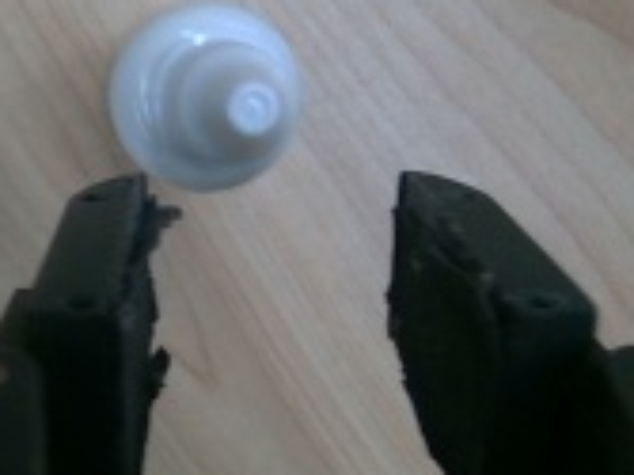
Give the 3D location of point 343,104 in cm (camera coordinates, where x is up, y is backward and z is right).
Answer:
(3.0, -18.4, 0.5)

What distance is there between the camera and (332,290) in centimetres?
19.3

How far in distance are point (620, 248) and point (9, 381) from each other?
17.5 centimetres

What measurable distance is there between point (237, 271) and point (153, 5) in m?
0.061

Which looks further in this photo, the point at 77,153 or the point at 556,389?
the point at 77,153

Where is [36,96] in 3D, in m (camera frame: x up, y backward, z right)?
(0.029, -0.165, -0.059)

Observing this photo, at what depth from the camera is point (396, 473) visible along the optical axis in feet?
0.682

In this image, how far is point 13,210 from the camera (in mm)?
169

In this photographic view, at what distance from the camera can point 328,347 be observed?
196 millimetres

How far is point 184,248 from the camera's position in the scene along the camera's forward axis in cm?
18.1

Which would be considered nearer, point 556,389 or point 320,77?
point 556,389

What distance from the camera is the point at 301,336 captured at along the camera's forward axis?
7.61 inches

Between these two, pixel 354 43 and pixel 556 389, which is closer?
pixel 556 389

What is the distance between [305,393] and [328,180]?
50 millimetres

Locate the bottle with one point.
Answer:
(210,96)

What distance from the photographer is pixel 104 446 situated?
75 mm

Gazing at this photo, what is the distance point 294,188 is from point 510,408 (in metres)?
0.112

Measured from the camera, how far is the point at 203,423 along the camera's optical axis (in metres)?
0.191
